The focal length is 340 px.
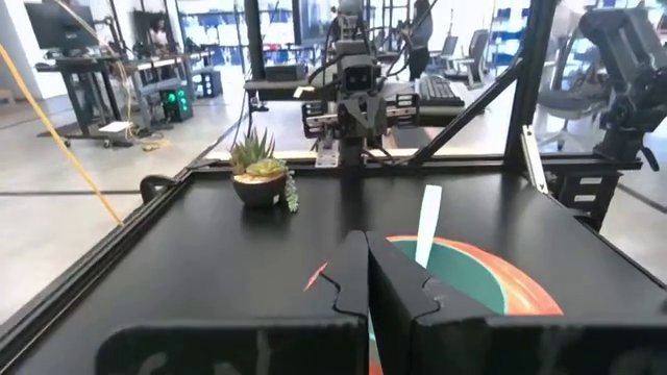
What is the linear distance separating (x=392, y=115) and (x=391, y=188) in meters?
0.198

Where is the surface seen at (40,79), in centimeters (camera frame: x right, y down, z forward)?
(-361.4, -135.5, 407.3)

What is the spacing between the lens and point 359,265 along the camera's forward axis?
8.0 centimetres

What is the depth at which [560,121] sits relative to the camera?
3.196m

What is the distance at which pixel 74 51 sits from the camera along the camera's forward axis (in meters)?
3.468

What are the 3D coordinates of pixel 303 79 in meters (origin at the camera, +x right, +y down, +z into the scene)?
(-0.110, -0.378, 1.148)

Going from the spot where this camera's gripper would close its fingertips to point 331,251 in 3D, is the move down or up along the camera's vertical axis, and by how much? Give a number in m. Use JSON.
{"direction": "down", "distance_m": 0.070}

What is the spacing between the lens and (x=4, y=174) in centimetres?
308.0

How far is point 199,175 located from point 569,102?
3315 mm

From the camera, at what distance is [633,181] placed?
263.6 centimetres

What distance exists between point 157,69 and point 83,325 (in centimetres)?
482.8

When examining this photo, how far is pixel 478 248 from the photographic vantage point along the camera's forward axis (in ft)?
1.612

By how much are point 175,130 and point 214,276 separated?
431.4cm

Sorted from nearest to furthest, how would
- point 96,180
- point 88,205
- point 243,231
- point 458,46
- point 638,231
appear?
point 243,231
point 638,231
point 88,205
point 96,180
point 458,46

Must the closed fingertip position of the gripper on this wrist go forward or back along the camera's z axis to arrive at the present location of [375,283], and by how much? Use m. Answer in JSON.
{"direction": "back", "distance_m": 0.023}

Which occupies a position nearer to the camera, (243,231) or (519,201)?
(243,231)

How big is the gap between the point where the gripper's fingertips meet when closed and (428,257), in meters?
0.278

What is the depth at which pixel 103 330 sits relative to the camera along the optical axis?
374 mm

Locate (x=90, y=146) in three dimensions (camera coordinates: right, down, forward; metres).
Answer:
(-2.776, -0.500, 3.767)

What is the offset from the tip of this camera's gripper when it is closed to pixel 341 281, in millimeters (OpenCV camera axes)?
(-9, 0, -39)

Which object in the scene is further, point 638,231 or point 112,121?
point 112,121

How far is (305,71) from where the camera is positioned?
3.834 ft

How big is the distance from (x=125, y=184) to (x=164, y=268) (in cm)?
277.6

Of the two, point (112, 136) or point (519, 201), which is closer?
point (519, 201)

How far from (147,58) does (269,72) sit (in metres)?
3.721

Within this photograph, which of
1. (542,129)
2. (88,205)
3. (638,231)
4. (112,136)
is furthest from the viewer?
(112,136)

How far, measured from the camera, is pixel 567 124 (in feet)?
10.301
